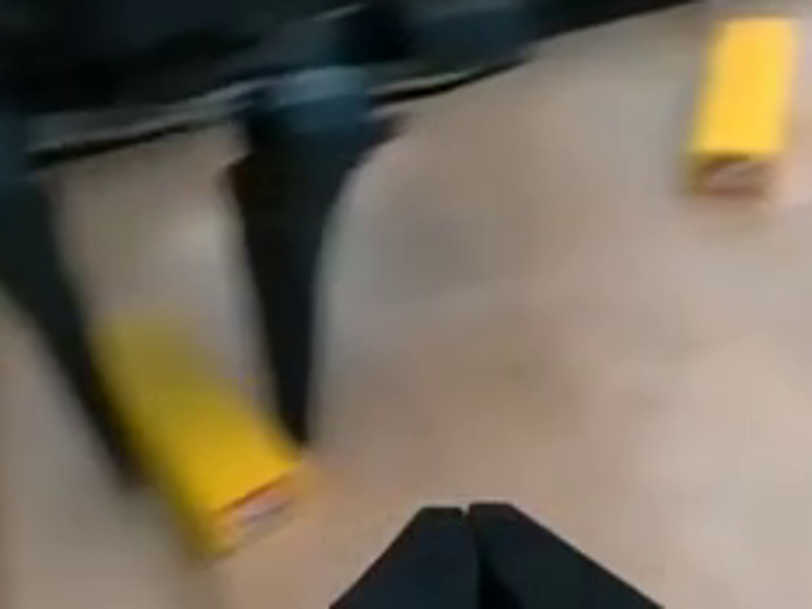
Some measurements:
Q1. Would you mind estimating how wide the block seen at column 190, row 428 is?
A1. 2.7 cm

